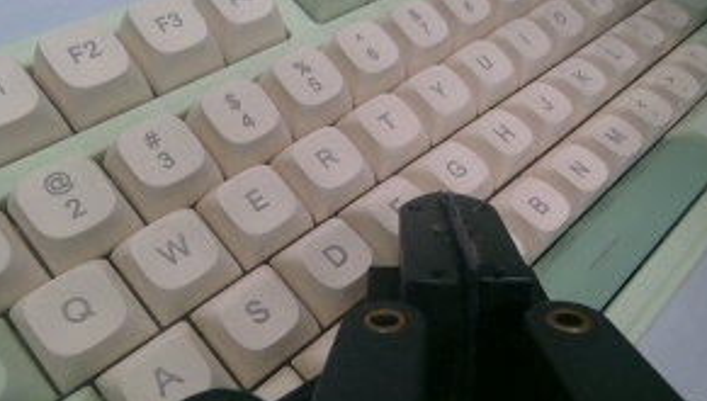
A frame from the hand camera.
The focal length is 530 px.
Estimate the camera's range to pixel (18, 370). A rough figure will do. -> 9cm
At what distance from the camera does pixel (309, 360) appear? A rough figure will do. -> 10cm
In three-dimensional space, how far apart are pixel (18, 370) and pixel (13, 49)? A rough figure will do. -> 7cm
Pixel (688, 105) and pixel (278, 300): distance? A rough figure will do. -> 14cm
Find the distance between pixel (103, 147) and the camera. A rough figure will do. -> 11cm
Estimate the distance between the camera and pixel (278, 300). A rough figure will do. -> 10cm
Pixel (329, 292) — depth? A rough figure will do. -> 10cm
Which is nearer in depth, pixel (13, 49) or pixel (688, 105)? -> pixel (13, 49)
